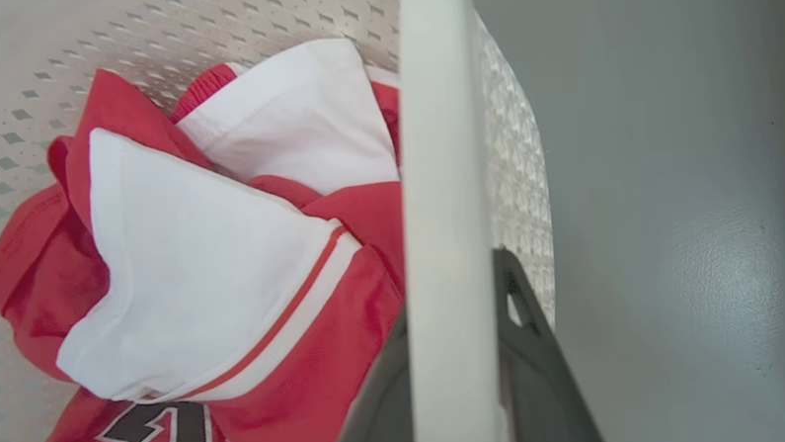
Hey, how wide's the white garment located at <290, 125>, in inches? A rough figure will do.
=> 2
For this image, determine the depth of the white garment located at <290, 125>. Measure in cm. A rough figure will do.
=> 20
